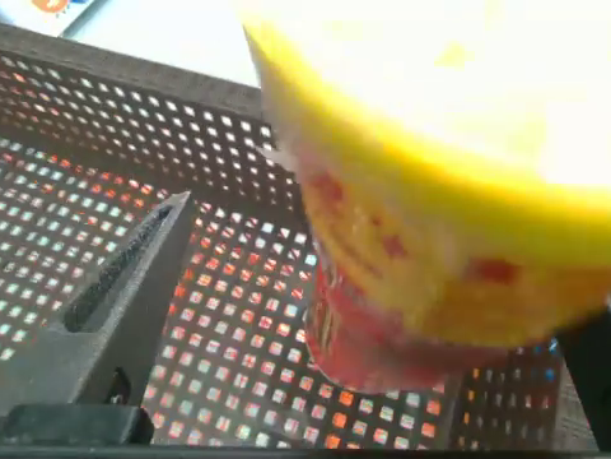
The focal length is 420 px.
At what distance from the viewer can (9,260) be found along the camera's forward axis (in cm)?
27.1

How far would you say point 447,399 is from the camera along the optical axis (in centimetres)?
21.5

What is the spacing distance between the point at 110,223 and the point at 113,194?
2.4 cm

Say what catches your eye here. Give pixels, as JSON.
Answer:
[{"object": "can", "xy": [449, 255]}]

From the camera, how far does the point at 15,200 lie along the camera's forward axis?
0.958 feet

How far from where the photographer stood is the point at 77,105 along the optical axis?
25.2 centimetres

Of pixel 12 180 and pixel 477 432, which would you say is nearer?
pixel 477 432

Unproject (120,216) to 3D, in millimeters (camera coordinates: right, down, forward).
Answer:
(-123, -9, 281)

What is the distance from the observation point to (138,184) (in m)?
0.293

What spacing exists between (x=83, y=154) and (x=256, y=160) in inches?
5.51

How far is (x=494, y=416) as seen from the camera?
18.5 cm

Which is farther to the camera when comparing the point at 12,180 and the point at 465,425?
the point at 12,180

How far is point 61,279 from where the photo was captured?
0.263 m

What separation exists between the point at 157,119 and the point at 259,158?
2.45 inches

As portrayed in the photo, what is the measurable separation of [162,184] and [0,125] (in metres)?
0.128

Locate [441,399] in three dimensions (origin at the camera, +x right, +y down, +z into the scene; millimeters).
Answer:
(72, 90, 214)

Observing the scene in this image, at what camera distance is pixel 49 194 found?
0.960 feet
